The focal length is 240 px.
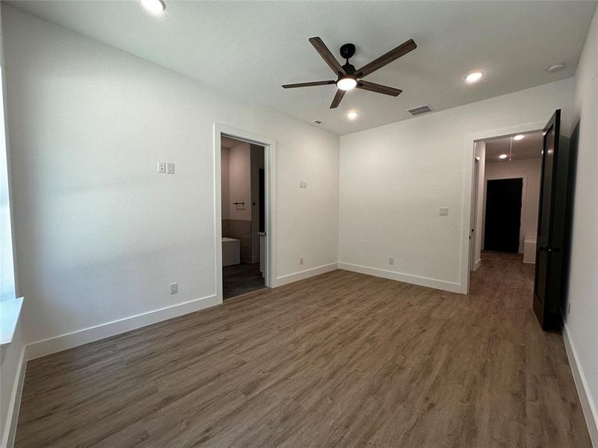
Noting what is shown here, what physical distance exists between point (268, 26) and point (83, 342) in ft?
10.5

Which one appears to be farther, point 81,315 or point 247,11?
point 81,315

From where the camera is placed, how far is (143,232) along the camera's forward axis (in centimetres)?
253

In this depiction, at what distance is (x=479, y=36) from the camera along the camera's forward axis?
2109 mm

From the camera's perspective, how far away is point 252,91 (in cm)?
312

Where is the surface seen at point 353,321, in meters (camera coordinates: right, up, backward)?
(0.61, -1.09, -2.74)

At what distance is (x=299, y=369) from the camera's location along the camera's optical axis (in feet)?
6.32

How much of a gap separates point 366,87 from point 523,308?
333cm

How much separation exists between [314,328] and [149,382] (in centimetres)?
148

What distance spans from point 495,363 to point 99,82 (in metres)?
4.21

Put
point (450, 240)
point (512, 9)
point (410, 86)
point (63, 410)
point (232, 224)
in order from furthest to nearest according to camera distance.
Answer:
point (232, 224) > point (450, 240) > point (410, 86) > point (512, 9) > point (63, 410)

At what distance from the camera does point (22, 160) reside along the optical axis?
6.26 ft

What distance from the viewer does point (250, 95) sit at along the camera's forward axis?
3.25 meters

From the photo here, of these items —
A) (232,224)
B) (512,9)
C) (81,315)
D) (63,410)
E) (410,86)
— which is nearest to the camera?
(63,410)

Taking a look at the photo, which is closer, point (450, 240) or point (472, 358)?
point (472, 358)

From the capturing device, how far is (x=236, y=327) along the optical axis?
8.50ft

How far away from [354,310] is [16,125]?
358cm

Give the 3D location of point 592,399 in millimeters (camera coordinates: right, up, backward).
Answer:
(1714, -1024, -1431)

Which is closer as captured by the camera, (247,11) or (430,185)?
(247,11)

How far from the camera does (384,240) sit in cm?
446

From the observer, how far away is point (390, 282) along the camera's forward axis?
4191 mm

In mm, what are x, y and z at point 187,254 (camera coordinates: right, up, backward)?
(-1309, -366, -2889)

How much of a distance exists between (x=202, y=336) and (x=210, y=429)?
110 cm
